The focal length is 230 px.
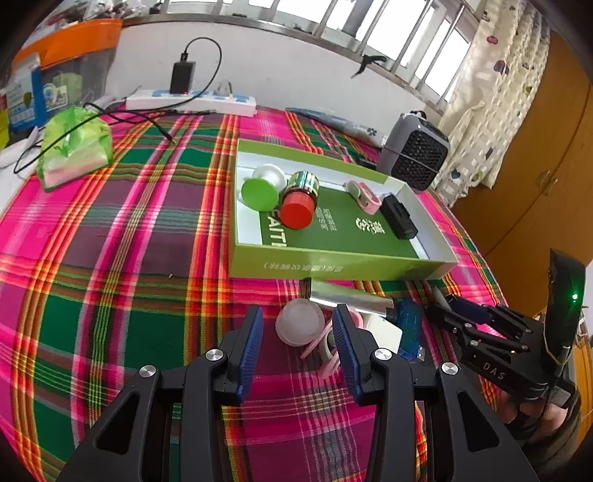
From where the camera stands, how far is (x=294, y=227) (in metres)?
0.19

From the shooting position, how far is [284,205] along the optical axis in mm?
183

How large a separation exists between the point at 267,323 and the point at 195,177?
160mm

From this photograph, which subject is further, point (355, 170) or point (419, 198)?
point (419, 198)

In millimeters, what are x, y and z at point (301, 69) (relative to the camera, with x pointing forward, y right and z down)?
(470, 16, -489)

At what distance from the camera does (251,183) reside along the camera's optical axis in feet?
0.59

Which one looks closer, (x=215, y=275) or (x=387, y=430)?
(x=387, y=430)

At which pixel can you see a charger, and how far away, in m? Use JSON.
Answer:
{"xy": [182, 77], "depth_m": 0.280}

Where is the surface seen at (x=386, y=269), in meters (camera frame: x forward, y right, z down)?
(0.182, 0.076, 0.015)

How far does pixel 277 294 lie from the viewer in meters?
0.15

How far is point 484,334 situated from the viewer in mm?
126

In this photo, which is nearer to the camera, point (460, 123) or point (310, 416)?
point (310, 416)

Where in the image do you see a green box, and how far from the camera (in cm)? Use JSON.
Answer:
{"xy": [334, 265], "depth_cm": 16.0}

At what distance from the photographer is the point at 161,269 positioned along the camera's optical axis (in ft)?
0.44

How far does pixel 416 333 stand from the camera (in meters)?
0.16

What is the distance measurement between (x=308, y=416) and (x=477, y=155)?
3.542 feet

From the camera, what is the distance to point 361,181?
11.08 inches

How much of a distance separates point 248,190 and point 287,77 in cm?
51.1

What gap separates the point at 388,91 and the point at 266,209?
0.69 meters

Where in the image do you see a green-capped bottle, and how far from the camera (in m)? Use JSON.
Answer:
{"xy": [259, 191], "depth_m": 0.183}

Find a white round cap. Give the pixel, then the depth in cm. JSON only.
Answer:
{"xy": [300, 322], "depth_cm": 12.9}

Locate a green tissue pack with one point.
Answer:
[74,148]
